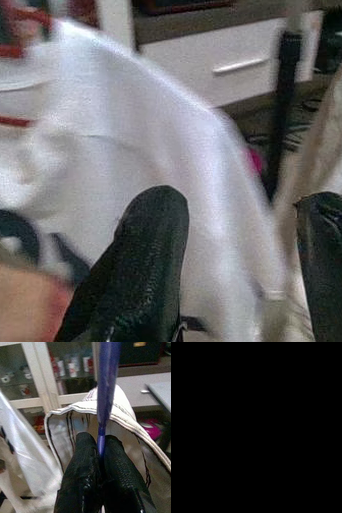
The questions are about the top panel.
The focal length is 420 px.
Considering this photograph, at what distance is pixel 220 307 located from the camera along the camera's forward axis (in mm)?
304

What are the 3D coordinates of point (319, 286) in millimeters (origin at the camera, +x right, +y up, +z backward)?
(30, -23, -81)

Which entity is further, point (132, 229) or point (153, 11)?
point (153, 11)

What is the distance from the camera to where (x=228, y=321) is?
1.028ft

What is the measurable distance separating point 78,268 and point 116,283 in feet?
0.908

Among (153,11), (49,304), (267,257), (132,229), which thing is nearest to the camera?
(132,229)

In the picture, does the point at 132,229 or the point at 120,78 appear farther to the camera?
the point at 120,78

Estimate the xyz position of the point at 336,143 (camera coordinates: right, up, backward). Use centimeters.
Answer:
(15.0, 2.5, -36.1)

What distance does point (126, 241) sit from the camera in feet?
0.245

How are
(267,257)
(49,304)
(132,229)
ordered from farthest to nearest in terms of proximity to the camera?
(267,257) > (49,304) > (132,229)

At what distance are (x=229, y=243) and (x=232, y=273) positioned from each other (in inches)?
1.09

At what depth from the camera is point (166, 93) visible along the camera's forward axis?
0.249 meters

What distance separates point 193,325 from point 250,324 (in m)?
0.050

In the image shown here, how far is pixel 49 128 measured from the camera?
27.3 centimetres

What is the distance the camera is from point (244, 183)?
277mm

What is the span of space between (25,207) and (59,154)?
0.053 meters

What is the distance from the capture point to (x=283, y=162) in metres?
0.500

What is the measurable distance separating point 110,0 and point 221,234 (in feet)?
2.170

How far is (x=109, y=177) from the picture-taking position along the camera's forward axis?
0.294m

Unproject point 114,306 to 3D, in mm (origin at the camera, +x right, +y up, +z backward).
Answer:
(-8, -20, -62)

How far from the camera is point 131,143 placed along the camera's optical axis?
274 millimetres

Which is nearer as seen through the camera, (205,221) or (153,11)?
(205,221)

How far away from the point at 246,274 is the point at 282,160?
0.206m
